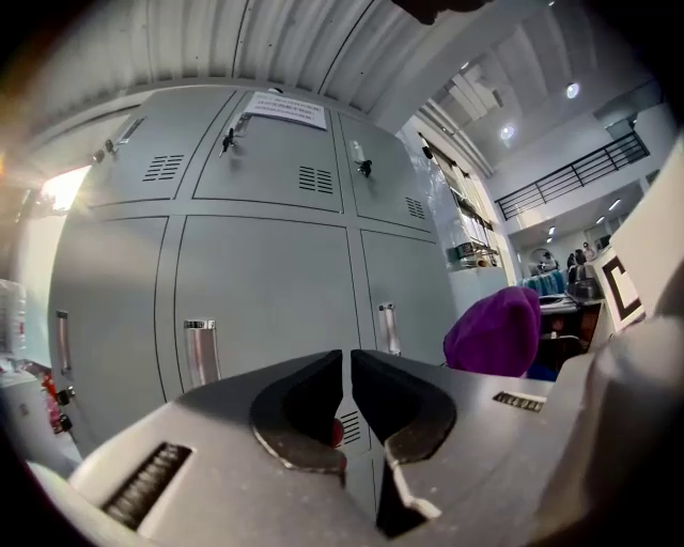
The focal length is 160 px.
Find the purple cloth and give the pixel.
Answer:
(495, 334)

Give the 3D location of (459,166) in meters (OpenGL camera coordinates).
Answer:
(3.610, 3.336, -3.847)

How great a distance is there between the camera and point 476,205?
346.9cm

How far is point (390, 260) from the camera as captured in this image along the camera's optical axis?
320 millimetres

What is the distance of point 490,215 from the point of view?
3643 mm

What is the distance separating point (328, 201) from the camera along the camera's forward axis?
28.7 centimetres

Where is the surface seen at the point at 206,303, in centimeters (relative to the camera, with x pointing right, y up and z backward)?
(-17.2, -3.9, -16.7)

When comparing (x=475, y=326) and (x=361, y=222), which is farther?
(x=361, y=222)

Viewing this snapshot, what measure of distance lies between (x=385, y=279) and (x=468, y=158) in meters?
6.186

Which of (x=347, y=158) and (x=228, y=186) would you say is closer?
(x=228, y=186)

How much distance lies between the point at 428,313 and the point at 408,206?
0.924 ft

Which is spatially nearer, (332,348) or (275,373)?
(275,373)

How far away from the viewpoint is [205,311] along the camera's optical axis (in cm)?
16.4

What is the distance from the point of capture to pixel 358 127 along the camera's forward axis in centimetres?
41.4

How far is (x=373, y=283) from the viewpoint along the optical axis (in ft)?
0.942

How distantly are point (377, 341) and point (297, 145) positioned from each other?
42.4cm

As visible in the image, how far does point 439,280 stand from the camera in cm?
38.8

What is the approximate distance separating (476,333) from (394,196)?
0.363 meters
